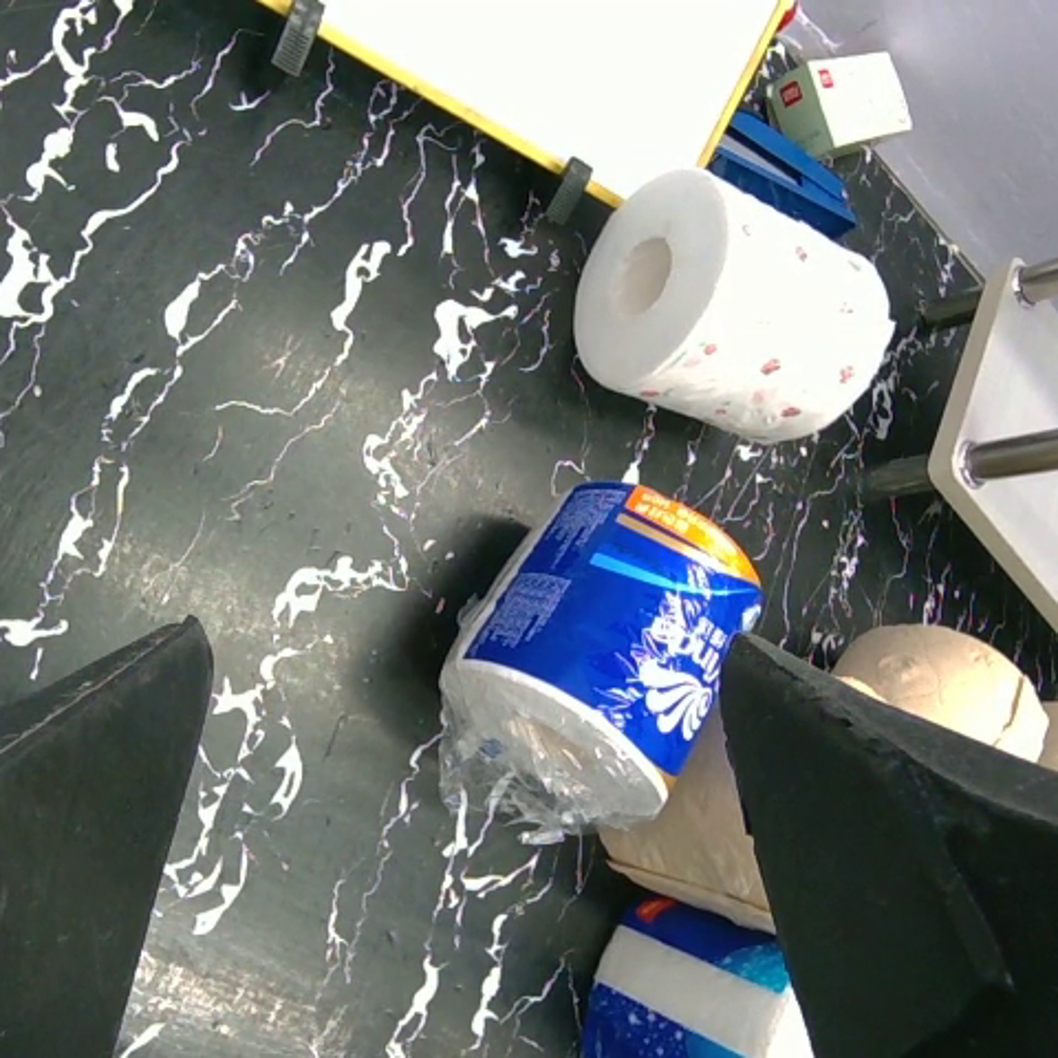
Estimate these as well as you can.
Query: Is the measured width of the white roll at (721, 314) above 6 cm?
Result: Yes
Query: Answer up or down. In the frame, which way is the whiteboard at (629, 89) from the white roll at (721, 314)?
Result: Up
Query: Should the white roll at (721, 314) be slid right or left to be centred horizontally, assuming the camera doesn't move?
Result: Left
